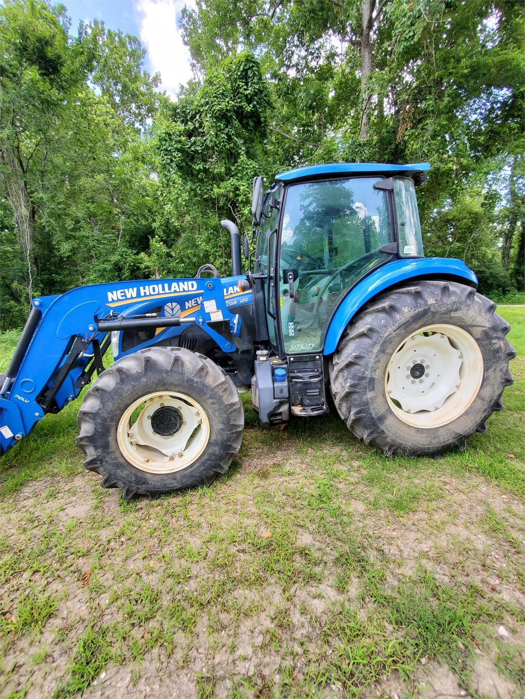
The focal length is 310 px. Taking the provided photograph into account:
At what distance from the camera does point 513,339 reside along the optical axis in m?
6.82

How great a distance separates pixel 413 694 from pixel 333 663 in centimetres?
29

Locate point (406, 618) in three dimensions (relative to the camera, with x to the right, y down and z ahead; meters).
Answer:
(0.64, 1.19, 1.40)

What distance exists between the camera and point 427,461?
249 cm

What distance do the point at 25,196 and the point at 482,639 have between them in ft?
49.8

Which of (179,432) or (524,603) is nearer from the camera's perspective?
(524,603)

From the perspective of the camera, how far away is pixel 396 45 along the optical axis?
22.8ft

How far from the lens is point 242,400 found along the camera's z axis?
3.98 m

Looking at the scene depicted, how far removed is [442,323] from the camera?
7.88ft

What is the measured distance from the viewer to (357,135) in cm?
939

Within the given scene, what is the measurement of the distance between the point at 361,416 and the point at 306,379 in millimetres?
521

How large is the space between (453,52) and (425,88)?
2.75 feet

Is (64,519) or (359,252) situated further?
(359,252)

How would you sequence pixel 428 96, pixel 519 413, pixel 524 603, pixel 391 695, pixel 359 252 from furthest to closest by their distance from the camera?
pixel 428 96 > pixel 519 413 > pixel 359 252 > pixel 524 603 > pixel 391 695

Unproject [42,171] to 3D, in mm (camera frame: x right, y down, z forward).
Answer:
(-7866, -6397, 11273)

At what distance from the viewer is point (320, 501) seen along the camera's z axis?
2125 millimetres

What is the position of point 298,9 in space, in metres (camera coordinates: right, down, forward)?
(1.14, -10.63, 9.83)

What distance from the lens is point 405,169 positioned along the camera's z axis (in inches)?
104

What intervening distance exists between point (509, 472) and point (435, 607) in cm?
138

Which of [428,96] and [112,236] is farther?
[112,236]

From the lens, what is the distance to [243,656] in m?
1.29

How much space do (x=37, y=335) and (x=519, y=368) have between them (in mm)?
5997

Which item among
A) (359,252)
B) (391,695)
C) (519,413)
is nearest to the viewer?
(391,695)
